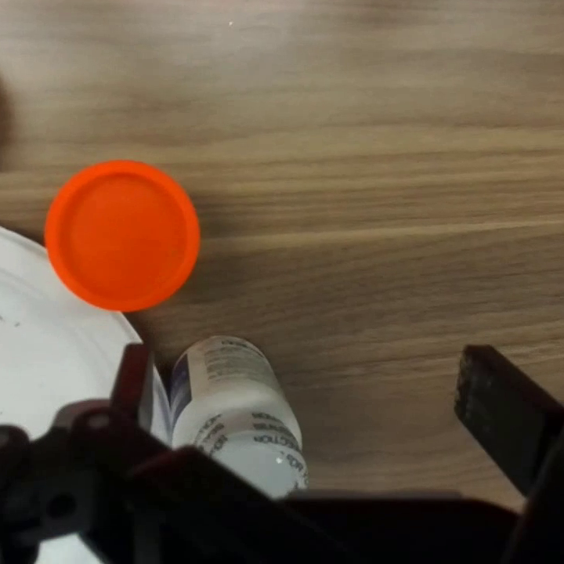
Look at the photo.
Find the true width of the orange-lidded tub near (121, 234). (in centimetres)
5.0 cm

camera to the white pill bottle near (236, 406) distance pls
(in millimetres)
190 mm

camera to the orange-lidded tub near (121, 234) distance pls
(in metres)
0.192 m

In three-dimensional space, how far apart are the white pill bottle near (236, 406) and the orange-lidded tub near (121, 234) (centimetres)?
6.9 cm

